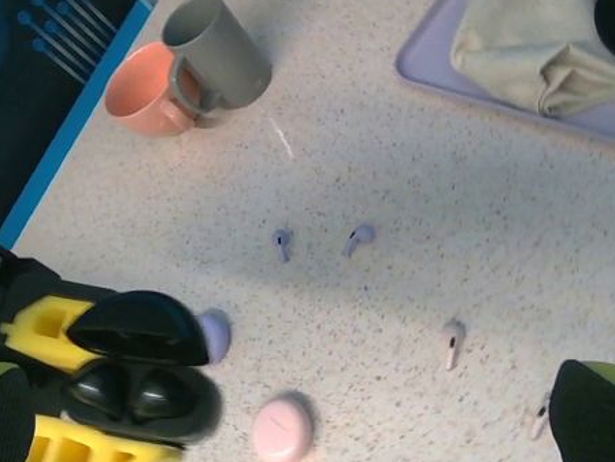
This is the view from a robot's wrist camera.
**gap between jaw tips and the tiny lilac earbud seen at (365, 235) (m)? Just the number.**
0.383

